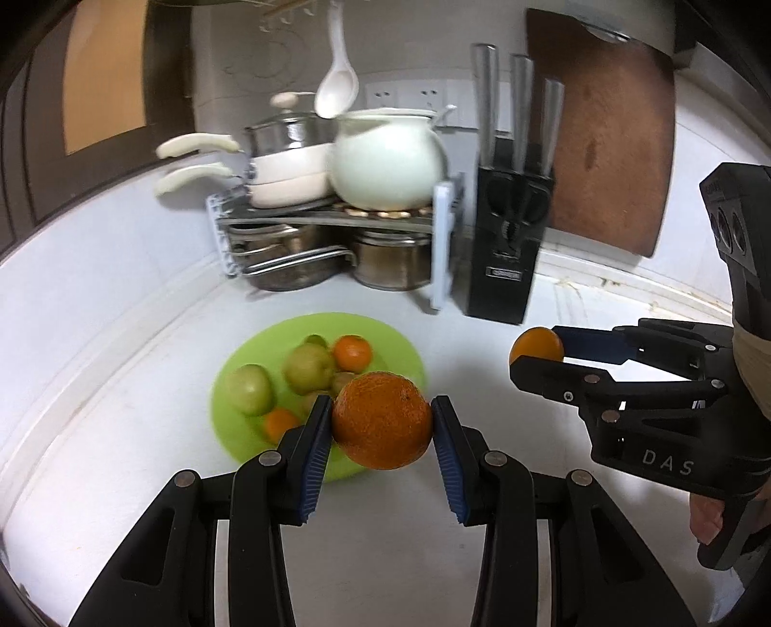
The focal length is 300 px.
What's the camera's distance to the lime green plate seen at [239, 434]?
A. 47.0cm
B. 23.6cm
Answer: B
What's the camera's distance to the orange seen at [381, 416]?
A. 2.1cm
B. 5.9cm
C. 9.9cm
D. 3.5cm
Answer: C
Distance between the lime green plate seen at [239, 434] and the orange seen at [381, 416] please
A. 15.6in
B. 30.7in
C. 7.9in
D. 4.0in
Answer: C
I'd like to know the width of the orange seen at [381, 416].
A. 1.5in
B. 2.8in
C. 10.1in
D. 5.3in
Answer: A
